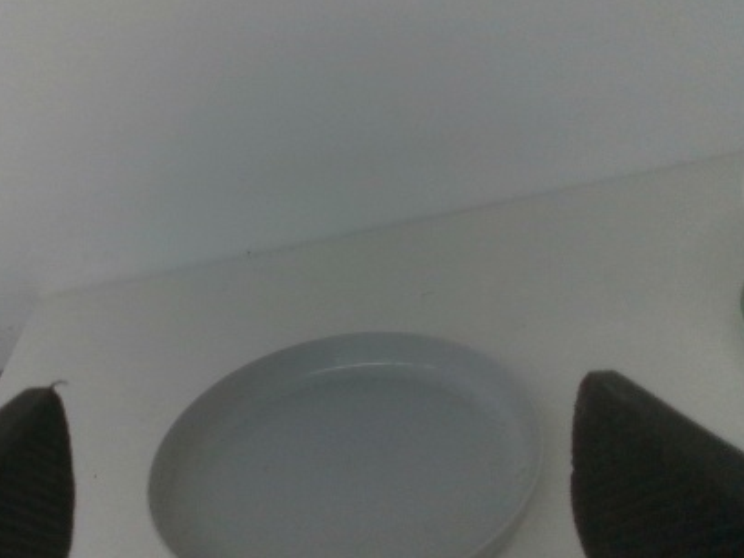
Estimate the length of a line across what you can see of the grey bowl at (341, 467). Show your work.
Real size ≈ 18.9 cm
Opposite edges: (161, 444), (540, 444)
Apparent size = 540 - 161 = 379 px
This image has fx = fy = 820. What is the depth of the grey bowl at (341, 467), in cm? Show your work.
Depth = focal length · real size / apparent size = 820 · 18.9 / 379 = 40.9 cm
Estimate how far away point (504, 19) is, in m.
0.598
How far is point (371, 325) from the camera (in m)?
0.526
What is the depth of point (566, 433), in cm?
39.8
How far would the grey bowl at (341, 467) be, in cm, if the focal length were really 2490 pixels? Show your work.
Depth = focal length · real size / apparent size = 2490 · 18.9 / 379 = 124.2 cm
